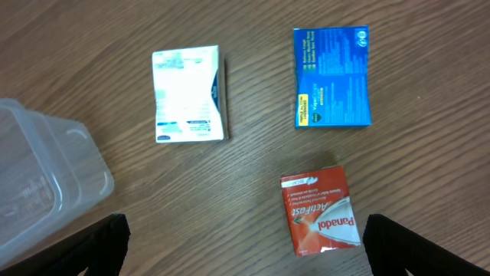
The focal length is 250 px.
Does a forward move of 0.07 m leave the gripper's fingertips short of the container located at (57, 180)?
Yes.
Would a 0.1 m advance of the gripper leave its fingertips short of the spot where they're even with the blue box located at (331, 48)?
Yes.
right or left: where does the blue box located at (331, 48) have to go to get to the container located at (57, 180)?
Left.
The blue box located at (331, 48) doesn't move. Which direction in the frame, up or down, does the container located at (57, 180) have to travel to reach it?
Up.
